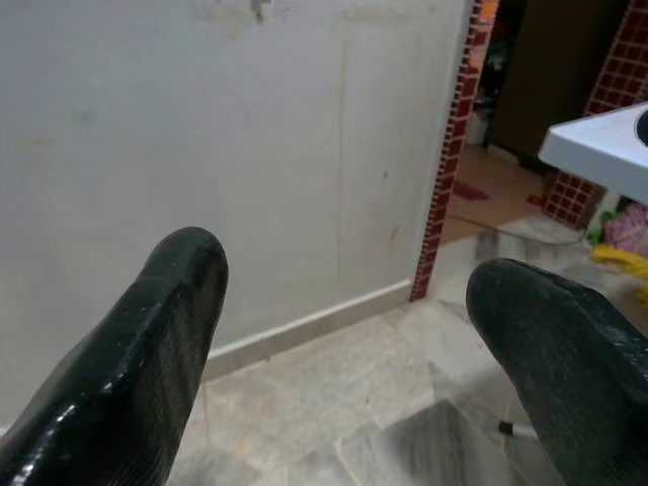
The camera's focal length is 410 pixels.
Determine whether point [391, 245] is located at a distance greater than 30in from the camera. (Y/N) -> Y
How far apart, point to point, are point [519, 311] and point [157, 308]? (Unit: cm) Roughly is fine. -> 7cm
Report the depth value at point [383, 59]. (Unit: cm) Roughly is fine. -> 86cm
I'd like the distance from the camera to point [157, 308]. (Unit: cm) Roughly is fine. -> 7cm
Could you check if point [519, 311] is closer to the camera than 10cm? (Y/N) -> Y
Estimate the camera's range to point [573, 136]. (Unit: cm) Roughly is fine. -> 55cm
